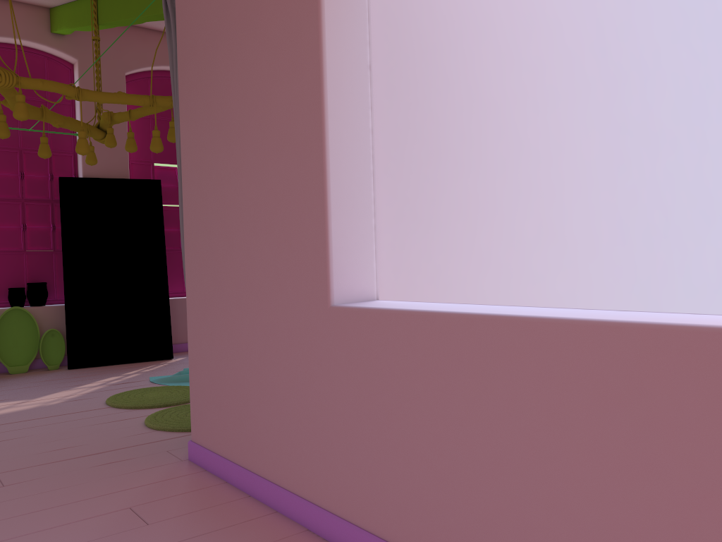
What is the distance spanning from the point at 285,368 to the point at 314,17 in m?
1.43

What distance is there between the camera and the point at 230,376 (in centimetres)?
311

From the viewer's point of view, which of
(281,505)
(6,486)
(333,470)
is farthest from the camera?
(6,486)

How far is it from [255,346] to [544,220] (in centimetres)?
167

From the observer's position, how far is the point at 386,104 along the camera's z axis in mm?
2681

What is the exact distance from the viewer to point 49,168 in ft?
24.3

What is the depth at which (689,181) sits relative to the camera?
4398mm

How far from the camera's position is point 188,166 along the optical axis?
11.2 feet

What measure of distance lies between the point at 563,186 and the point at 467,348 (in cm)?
195

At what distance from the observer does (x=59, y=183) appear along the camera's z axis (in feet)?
23.8

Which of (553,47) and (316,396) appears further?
(553,47)

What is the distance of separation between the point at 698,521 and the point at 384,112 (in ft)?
6.29

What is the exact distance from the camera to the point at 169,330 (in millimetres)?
7528

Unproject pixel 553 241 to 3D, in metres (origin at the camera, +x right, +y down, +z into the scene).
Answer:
(1.05, -0.20, 3.41)

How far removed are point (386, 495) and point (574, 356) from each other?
946 millimetres

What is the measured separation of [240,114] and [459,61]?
1062 mm

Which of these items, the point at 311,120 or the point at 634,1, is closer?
the point at 311,120

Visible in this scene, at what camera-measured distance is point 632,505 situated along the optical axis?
147cm

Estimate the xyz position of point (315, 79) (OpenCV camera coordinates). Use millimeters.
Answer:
(-177, -772, 2429)

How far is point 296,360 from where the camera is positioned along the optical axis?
8.59ft

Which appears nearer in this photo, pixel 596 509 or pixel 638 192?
pixel 596 509

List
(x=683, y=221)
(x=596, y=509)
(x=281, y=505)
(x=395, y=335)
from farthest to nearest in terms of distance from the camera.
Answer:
(x=683, y=221), (x=281, y=505), (x=395, y=335), (x=596, y=509)

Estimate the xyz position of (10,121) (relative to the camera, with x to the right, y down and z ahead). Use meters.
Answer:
(-4.01, -1.80, 7.15)
